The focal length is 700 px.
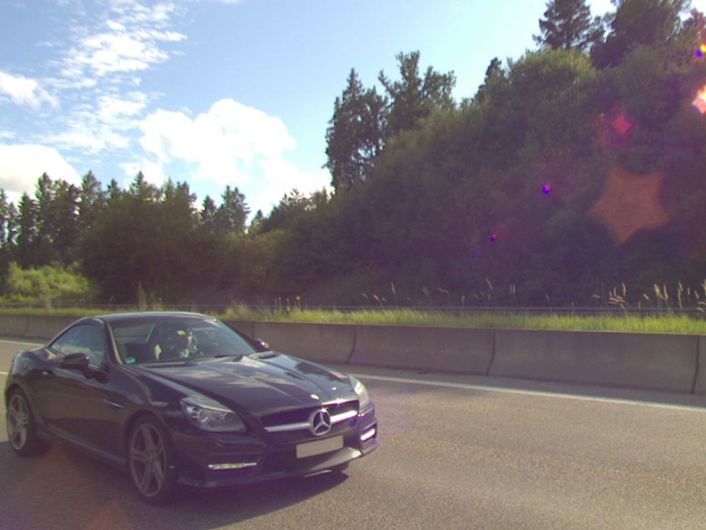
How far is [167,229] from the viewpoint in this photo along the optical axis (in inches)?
2615

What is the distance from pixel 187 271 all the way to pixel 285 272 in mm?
16150

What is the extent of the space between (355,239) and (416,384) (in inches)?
1538

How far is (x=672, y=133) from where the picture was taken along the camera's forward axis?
102 ft

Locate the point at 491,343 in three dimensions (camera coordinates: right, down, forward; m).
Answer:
(2.40, 1.32, 11.94)

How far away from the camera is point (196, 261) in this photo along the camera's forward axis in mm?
65347

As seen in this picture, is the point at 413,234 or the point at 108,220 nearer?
the point at 413,234

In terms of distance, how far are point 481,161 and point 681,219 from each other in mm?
13188

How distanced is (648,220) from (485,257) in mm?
9564

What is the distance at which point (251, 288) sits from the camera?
58.5m

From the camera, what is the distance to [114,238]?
68318 millimetres

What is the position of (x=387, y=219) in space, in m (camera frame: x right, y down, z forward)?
(2.37, -2.88, 46.01)

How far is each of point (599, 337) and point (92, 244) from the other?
224ft

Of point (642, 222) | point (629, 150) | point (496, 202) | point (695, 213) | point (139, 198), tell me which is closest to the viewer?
point (695, 213)

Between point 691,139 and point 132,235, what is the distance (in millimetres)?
50573

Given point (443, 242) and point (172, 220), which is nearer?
point (443, 242)

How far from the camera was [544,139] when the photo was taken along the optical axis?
35.8 m

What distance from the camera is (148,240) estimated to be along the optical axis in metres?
74.3

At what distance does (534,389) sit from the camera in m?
10.2

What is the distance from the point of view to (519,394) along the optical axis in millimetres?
9822

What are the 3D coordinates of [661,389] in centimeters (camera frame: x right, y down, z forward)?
(437, 170, 954)

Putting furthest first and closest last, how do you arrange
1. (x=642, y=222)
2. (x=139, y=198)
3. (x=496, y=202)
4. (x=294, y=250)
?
(x=139, y=198), (x=294, y=250), (x=496, y=202), (x=642, y=222)

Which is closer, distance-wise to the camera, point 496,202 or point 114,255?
point 496,202
